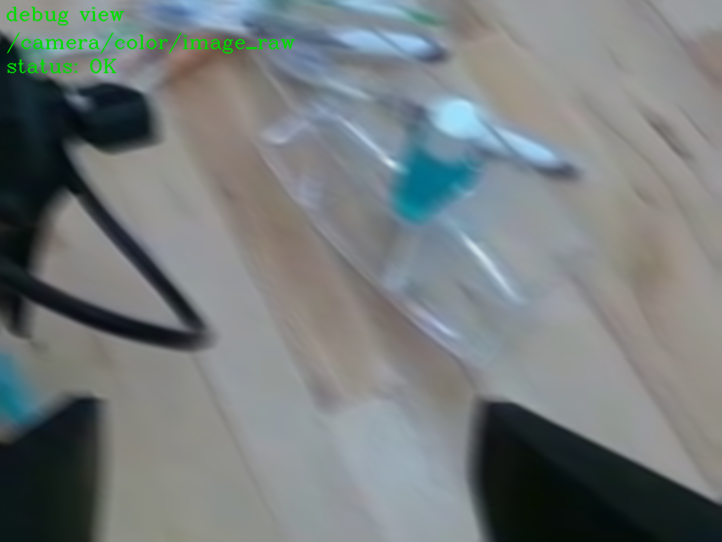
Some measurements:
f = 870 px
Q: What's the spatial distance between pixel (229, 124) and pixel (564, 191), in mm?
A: 195 millimeters
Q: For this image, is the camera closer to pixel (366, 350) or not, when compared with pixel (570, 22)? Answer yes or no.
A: yes
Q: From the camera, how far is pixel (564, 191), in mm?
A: 520 millimeters
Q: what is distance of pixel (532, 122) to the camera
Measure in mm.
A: 538 millimeters
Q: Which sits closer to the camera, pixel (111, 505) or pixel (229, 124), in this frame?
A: pixel (111, 505)
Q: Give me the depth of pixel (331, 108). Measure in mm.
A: 527 millimeters
